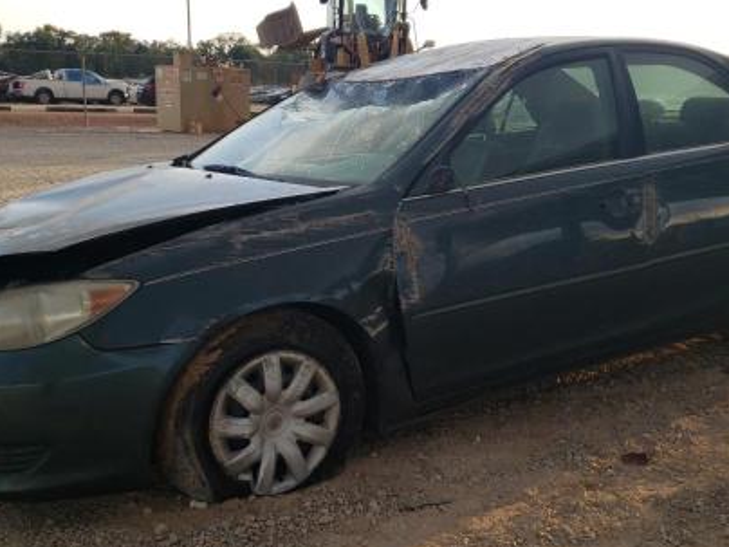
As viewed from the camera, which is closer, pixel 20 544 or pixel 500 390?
pixel 20 544

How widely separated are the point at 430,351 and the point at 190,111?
2287cm

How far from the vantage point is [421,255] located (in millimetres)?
3386

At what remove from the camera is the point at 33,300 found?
2.98 metres

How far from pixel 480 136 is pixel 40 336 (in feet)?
5.81

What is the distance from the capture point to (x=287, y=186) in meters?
3.61

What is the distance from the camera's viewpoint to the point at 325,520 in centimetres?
310

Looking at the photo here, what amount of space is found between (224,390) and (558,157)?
5.49 feet

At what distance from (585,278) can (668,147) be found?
80cm

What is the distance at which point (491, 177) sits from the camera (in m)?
3.63

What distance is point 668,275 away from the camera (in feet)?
13.2

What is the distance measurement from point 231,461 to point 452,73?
1847mm

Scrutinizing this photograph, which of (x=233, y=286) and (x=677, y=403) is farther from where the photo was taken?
(x=677, y=403)

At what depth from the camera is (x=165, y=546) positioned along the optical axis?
297cm

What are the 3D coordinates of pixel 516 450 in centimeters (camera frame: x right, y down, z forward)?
(60, 69, 366)

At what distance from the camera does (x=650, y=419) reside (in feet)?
13.0

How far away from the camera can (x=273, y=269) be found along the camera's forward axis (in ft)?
10.3

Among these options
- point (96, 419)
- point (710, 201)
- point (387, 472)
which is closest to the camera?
point (96, 419)

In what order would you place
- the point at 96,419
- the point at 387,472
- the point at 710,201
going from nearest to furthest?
the point at 96,419
the point at 387,472
the point at 710,201

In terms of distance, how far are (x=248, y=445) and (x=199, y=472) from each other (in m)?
0.18

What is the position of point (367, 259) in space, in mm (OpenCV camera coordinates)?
(10, -50, 3302)

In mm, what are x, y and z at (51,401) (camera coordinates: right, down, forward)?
(-937, 384, 2862)
